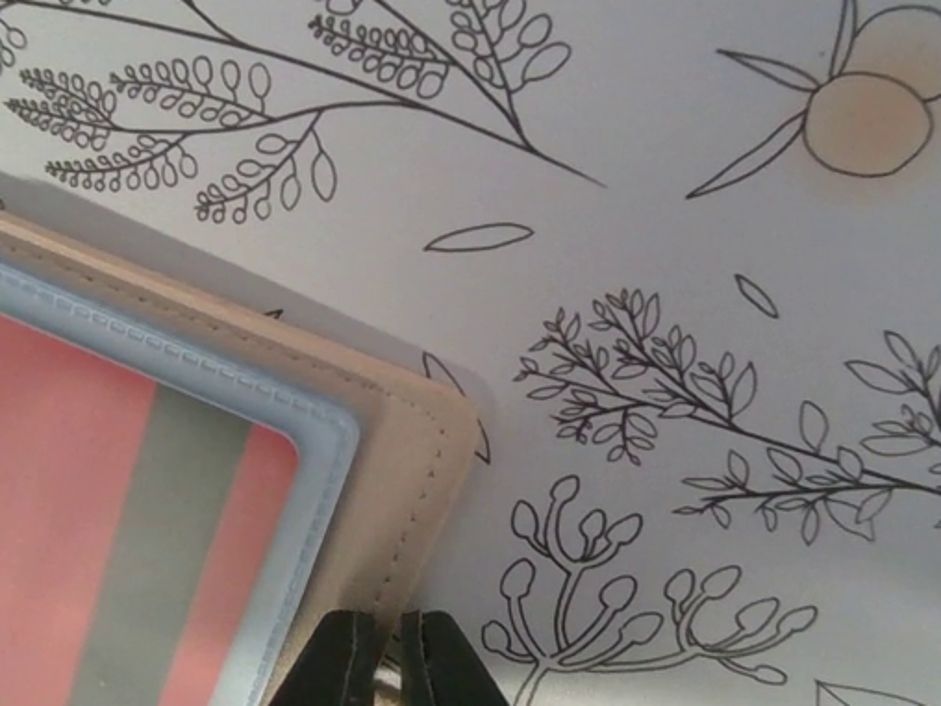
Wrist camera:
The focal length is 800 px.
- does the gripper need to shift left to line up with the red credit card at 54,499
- Yes.
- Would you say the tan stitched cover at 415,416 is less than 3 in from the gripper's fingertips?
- Yes.
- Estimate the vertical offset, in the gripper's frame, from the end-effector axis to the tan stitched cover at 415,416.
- Up by 1.2 in.
